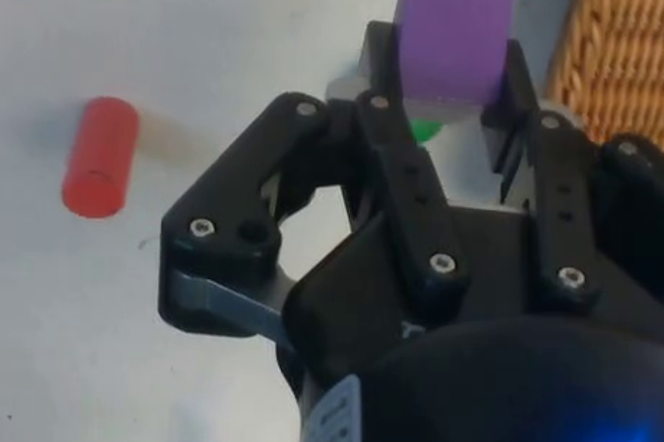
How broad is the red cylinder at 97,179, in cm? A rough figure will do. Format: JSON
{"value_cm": 3}
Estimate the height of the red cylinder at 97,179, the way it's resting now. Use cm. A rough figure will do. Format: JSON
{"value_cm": 6}
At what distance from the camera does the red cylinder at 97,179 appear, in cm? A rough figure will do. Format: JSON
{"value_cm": 40}
